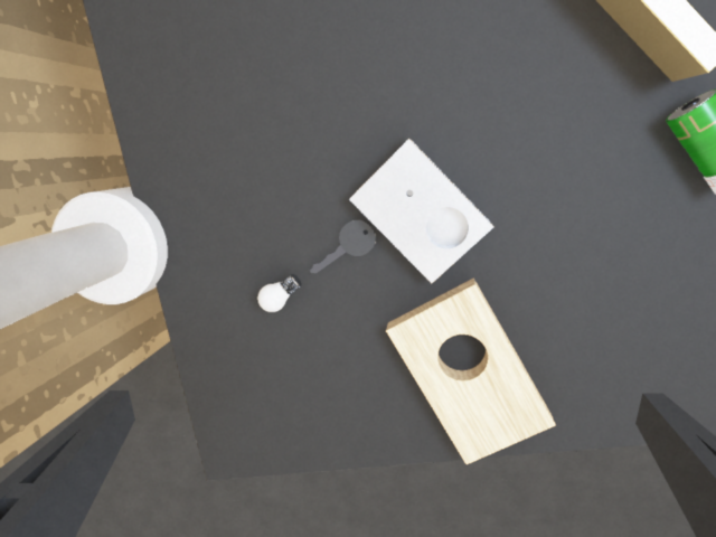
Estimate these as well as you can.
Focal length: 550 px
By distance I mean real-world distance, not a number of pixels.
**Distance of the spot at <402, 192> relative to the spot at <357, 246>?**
About 57 millimetres.

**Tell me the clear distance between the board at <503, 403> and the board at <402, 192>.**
About 16 millimetres.

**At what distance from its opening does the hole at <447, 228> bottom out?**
About 12 millimetres.

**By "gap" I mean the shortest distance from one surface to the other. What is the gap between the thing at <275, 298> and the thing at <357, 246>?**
About 10 millimetres.

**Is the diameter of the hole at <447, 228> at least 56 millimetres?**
No.

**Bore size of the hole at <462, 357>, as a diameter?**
About 37 millimetres.

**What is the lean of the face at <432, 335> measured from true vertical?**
About 90 deg.

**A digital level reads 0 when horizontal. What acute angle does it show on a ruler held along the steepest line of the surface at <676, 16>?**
About 0 deg.

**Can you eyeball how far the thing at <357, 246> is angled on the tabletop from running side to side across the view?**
About 45 deg.

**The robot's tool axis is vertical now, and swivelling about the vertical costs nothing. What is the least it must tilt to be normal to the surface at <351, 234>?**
About 0 deg.

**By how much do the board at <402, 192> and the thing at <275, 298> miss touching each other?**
About 74 millimetres.

